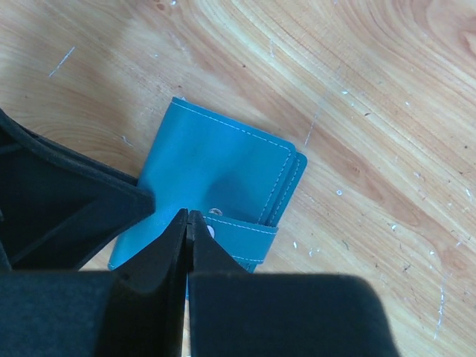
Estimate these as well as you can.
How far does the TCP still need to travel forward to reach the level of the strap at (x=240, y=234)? 0.5 centimetres
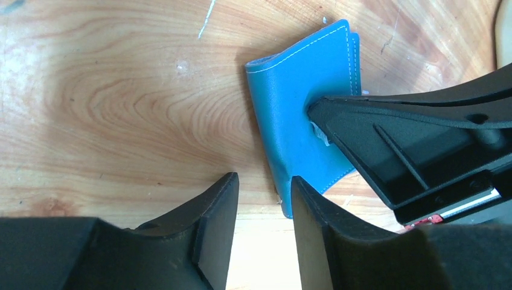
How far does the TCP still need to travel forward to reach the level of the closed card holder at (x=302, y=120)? 2.8 centimetres
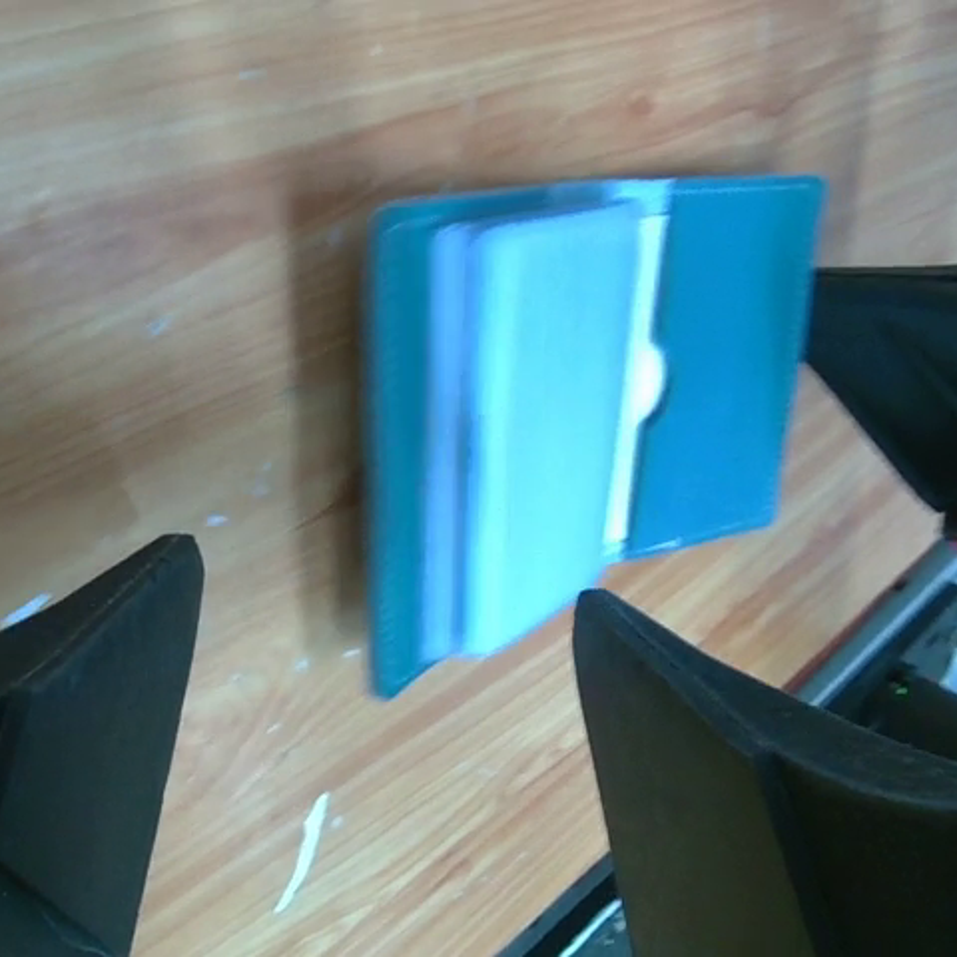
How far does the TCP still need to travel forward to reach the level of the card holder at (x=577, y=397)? 6.0 centimetres
